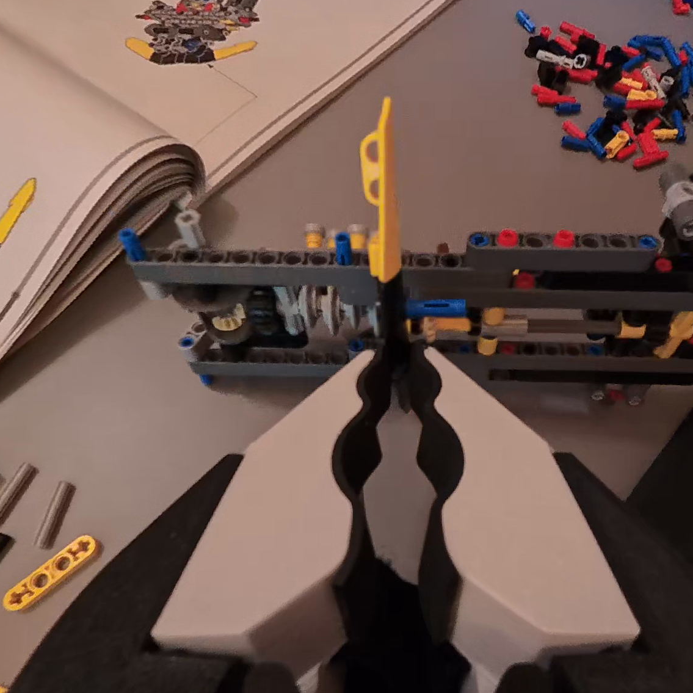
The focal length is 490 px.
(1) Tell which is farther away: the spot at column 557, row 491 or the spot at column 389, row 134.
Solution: The spot at column 389, row 134.
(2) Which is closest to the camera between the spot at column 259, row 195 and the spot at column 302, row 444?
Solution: The spot at column 302, row 444.
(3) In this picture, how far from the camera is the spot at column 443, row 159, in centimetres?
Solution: 28.1 centimetres.
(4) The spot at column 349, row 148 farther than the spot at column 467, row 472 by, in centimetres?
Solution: 19.5 centimetres.
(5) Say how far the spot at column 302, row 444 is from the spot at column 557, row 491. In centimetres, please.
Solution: 4.9 centimetres.
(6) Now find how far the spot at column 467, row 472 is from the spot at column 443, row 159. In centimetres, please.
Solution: 23.2 centimetres.
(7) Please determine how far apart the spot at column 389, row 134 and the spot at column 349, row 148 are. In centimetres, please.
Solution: 17.2 centimetres.
